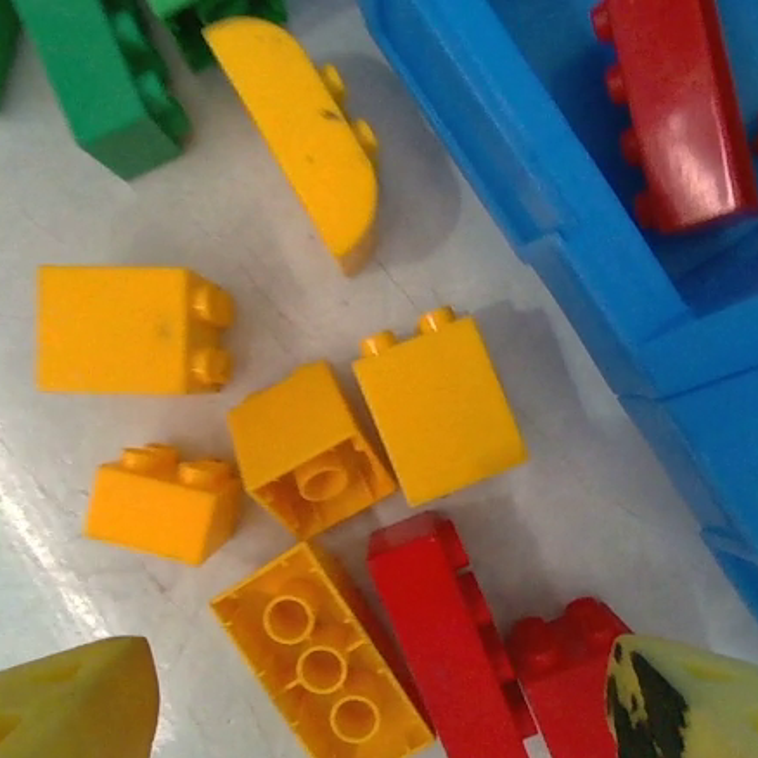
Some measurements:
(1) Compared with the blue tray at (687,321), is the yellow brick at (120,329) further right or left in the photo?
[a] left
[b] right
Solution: a
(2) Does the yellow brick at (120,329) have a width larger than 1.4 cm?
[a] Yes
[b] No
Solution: a
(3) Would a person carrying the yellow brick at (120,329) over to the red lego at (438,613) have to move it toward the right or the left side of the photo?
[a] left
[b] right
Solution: b
